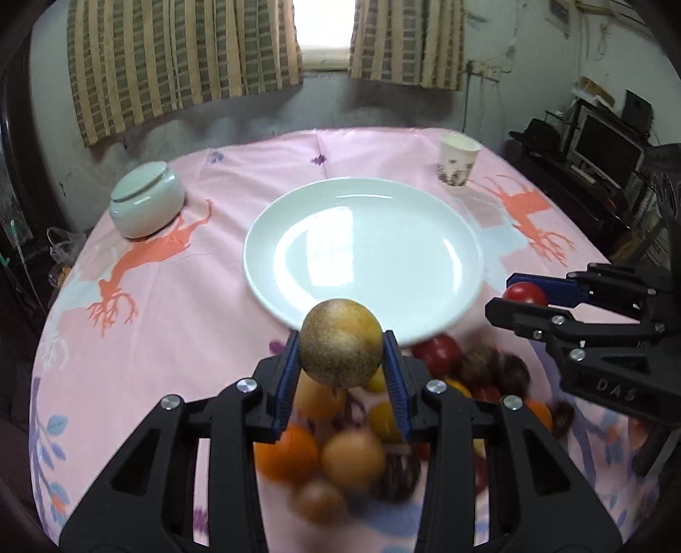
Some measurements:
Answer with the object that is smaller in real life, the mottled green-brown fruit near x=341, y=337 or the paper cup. mottled green-brown fruit
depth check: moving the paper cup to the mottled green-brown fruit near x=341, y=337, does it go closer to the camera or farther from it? closer
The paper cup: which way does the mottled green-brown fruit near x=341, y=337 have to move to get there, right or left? right
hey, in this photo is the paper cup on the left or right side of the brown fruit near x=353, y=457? right
